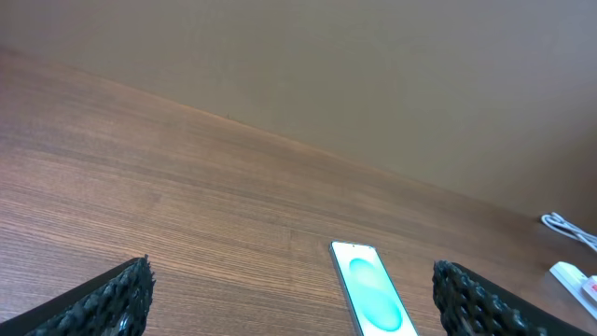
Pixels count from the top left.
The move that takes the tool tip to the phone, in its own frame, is 8.7 centimetres to the right, 21.0 centimetres down and 15.5 centimetres forward.
